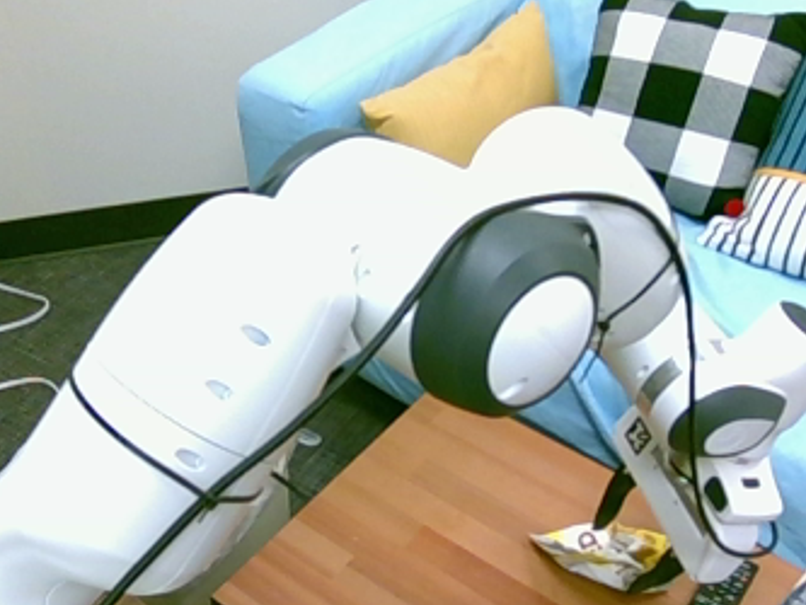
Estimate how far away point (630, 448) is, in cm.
99.4
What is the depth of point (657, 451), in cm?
95.8
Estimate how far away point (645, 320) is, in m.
0.583
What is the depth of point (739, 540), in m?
0.866
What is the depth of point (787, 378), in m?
0.781
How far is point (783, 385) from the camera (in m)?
0.783
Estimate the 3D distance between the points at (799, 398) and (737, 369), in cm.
8.4
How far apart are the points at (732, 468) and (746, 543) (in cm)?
7.3
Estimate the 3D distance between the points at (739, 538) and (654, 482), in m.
0.114
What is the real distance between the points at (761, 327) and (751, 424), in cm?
8.4
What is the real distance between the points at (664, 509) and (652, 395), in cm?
19.6
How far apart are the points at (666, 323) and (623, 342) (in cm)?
3.1
